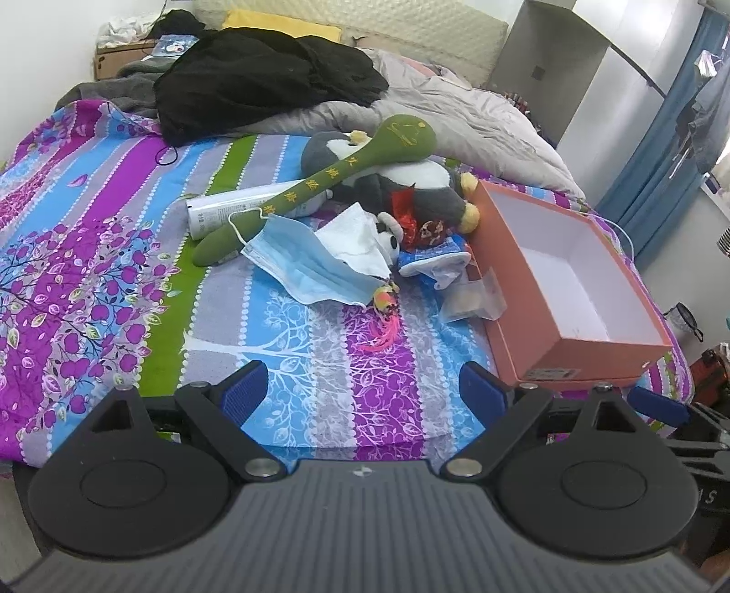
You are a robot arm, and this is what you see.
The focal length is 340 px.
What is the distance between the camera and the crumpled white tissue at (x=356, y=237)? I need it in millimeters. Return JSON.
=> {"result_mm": 452}
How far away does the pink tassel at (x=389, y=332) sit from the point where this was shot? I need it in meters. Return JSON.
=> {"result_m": 0.416}
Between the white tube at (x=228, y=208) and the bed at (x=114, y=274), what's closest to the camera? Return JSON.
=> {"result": "bed"}
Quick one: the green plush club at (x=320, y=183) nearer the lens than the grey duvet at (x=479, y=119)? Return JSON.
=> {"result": true}
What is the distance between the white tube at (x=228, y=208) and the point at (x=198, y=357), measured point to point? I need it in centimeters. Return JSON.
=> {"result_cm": 21.7}
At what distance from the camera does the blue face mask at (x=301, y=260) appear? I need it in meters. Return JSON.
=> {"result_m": 0.442}
